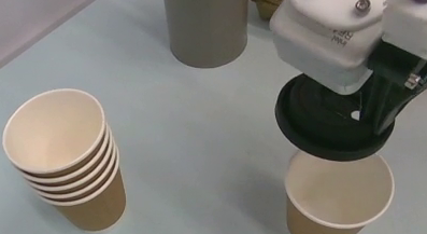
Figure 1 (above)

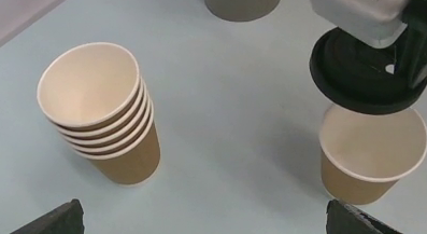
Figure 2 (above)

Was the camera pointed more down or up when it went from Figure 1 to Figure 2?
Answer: down
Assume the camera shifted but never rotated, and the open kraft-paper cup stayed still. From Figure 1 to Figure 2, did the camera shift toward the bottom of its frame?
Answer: yes
